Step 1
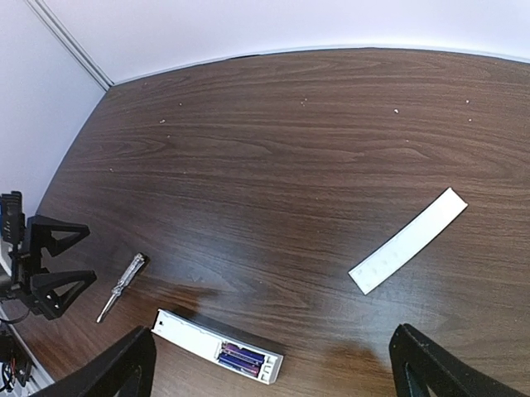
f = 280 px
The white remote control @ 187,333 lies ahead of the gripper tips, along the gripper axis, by 0.123 meters.
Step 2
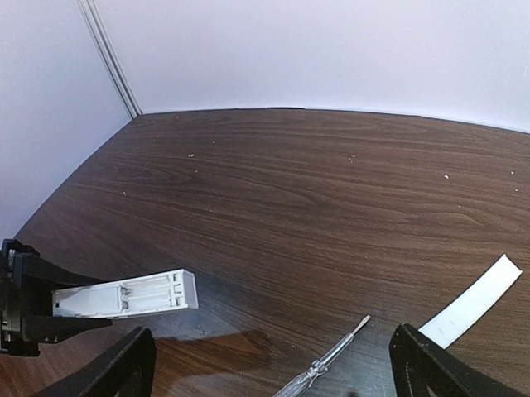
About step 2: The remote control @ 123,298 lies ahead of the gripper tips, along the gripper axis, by 0.081 meters.
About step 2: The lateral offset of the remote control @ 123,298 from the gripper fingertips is 0.117 meters to the left.
